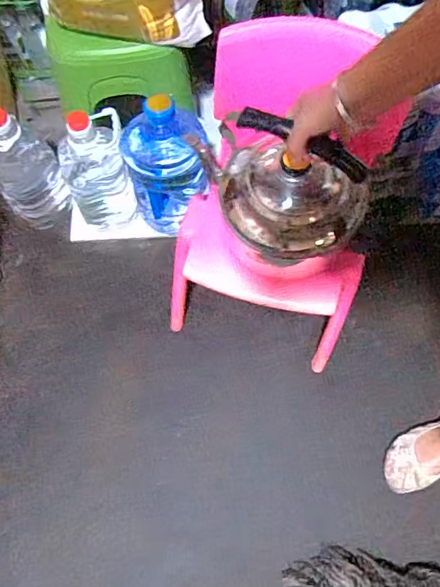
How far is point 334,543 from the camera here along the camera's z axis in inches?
35.40

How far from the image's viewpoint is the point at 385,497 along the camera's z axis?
0.94m

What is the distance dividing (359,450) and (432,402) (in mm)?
182

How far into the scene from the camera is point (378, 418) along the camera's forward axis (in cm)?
102.4

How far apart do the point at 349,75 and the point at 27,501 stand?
3.043ft

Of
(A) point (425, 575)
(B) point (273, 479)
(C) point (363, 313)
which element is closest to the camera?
(A) point (425, 575)

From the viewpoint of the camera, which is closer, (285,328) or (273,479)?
(273,479)

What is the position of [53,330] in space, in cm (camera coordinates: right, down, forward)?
(-36.9, 8.2, 106.6)

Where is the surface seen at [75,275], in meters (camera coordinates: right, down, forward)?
(-0.336, -0.041, 1.115)

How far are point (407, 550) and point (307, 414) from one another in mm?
297

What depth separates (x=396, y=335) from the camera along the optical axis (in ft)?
3.53

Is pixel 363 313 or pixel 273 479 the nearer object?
pixel 273 479

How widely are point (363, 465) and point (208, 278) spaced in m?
0.51

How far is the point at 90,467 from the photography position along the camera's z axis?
3.153ft

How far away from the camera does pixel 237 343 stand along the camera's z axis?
1.08 meters

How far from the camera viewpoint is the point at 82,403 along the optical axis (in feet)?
3.31

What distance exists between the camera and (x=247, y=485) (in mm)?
967

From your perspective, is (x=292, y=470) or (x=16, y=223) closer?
(x=292, y=470)

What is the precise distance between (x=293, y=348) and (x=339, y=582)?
443 mm

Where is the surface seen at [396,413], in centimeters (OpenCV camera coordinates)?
(36.4, 24.7, 102.3)

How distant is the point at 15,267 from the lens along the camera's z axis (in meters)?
1.12

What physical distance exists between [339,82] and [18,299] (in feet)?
2.85

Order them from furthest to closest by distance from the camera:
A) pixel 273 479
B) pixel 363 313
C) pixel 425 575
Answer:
pixel 363 313, pixel 273 479, pixel 425 575
